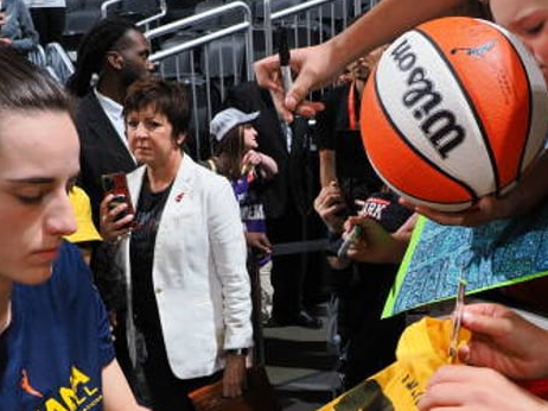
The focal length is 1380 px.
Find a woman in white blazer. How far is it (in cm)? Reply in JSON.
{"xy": [177, 257], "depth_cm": 322.3}
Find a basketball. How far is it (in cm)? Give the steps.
Position in the image: (454, 112)
Endpoints: (397, 190), (509, 33)
Apparent span = sqrt((509 - 397)^2 + (190 - 33)^2) = 193 px
True span ≈ 23.8 cm
Distance from the camera = focal length * true span / apparent span = 1380 * 23.8 / 193 = 170.2 cm
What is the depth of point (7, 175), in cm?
174.9
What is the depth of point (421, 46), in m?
1.739
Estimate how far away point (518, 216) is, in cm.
175.1
